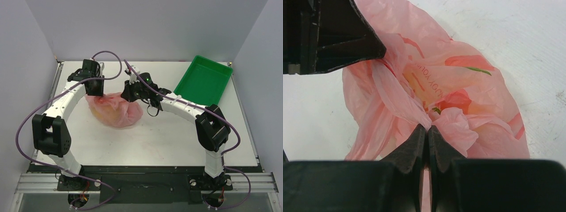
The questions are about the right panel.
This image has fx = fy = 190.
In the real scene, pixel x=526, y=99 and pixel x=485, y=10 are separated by 6.6 inches, point to point.
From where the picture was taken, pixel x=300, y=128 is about 16.7 inches away.
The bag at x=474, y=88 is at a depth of 8.4 inches.
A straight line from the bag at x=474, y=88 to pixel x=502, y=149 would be 2.9 inches long.
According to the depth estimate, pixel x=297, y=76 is 18.4 inches from the camera.
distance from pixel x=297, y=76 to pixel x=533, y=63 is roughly 19.9 inches
